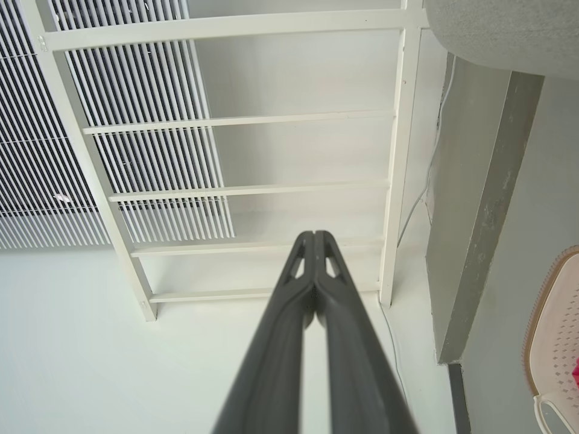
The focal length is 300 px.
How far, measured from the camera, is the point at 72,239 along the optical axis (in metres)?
1.172

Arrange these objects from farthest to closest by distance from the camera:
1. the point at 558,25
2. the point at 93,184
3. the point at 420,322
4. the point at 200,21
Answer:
the point at 420,322
the point at 93,184
the point at 200,21
the point at 558,25

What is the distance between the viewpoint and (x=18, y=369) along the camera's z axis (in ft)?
3.460

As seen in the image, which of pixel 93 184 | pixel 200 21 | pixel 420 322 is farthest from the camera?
pixel 420 322

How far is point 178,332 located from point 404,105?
1.021 metres

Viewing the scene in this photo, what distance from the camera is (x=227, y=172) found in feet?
3.532

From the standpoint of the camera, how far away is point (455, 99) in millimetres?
781

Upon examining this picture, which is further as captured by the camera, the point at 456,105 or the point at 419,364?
the point at 419,364

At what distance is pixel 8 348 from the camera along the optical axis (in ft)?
3.538

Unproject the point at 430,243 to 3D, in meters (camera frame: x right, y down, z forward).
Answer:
(0.498, 0.094, 1.006)

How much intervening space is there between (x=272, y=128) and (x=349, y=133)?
26.4cm

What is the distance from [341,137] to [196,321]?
2.705 feet

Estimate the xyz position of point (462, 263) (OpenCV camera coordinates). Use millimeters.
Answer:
(477, 127, 779)

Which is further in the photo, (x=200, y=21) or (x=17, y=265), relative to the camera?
(x=17, y=265)

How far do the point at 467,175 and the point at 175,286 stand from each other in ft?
3.307

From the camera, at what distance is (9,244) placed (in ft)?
3.945

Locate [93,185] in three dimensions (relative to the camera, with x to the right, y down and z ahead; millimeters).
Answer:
(-551, -88, 849)

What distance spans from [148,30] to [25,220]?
0.933 meters

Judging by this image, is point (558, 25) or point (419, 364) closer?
point (558, 25)

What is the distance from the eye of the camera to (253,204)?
112.8cm

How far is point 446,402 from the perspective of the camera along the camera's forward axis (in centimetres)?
94.0

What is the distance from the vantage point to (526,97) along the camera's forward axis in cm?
56.2

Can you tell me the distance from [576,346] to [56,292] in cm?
150.5
